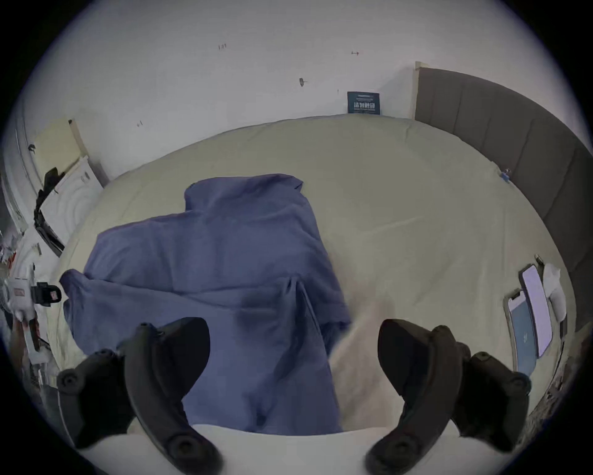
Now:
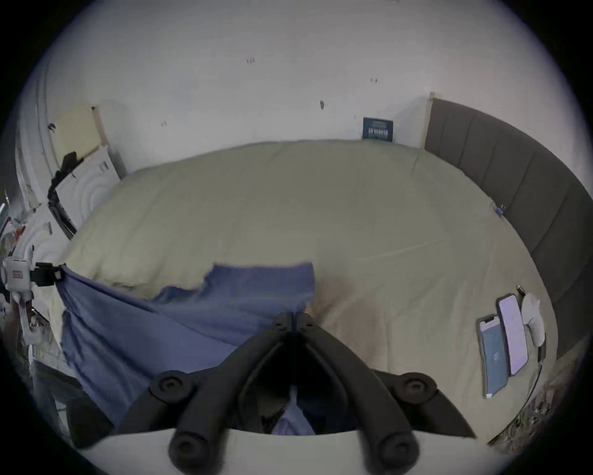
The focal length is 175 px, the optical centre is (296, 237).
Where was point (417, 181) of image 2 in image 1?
[414, 147]
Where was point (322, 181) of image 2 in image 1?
[308, 152]
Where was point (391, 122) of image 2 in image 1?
[377, 95]
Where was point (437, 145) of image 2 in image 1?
[428, 114]
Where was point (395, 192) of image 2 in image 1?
[391, 157]
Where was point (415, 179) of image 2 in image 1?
[410, 145]
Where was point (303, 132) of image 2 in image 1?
[285, 113]
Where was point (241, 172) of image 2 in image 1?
[219, 157]
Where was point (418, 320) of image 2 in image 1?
[444, 300]
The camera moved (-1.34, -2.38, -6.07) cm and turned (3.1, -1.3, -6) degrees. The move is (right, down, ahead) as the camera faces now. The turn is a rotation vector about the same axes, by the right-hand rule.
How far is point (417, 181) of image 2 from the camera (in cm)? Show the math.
Match in image 1: (414, 147)
Lens distortion: too large to triangulate
Estimated depth ≈ 43.5 cm
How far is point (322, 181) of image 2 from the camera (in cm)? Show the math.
Match in image 1: (308, 152)
Lens distortion: too large to triangulate
Estimated depth ≈ 46.6 cm
